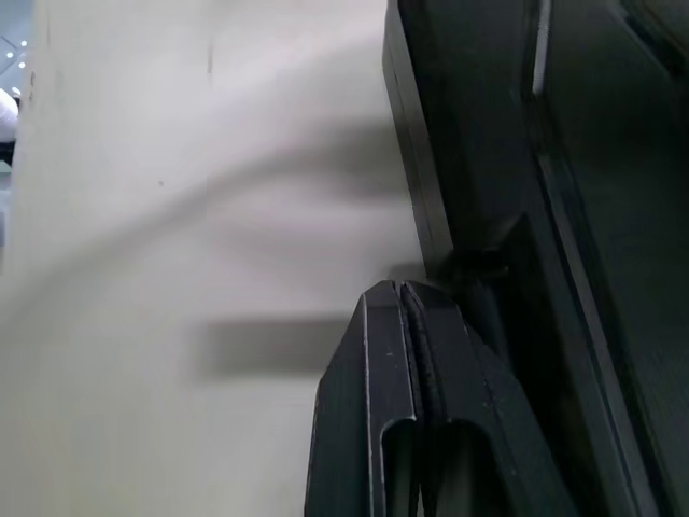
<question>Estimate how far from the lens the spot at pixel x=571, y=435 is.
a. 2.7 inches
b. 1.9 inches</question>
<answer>a</answer>
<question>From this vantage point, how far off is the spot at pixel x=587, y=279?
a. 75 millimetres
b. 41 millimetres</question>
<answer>a</answer>
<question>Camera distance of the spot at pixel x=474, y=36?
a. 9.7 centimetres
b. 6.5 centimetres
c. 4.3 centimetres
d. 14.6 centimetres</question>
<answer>a</answer>
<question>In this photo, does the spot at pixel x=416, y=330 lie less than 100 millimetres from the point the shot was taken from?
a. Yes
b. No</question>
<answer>a</answer>
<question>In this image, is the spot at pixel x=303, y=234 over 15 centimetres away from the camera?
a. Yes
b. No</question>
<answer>b</answer>
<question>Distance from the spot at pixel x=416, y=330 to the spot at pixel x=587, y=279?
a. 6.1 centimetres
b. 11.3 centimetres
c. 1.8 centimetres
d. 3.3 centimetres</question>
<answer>d</answer>
